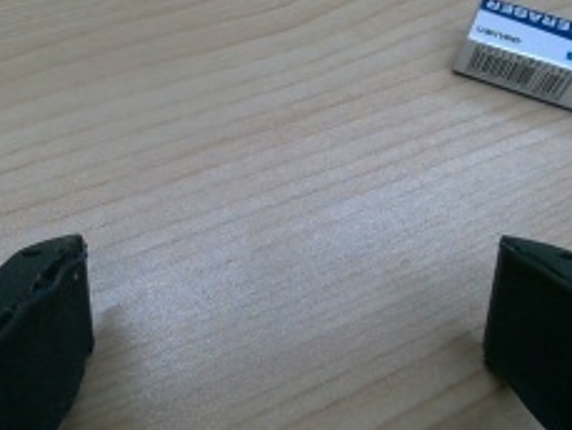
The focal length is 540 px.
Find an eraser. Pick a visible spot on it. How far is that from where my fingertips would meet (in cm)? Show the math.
Where the fingertips would meet: at (281, 273), depth: about 11.4 cm
Eraser: at (560, 58), depth: about 12.5 cm
Forward = object depth - fingertip depth = 12.5 - 11.4 = 1.1 cm
Right of the fingertips: about 6.6 cm
Down from the fingertips: about -4.9 cm
Total distance = sqrt(forward^2 + right^2 + down^2) = sqrt(1.1^2 + 6.6^2 + (-4.9)^2) = 8.3 cm
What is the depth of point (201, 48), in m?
0.143
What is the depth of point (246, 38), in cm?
14.4
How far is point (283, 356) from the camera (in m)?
0.103
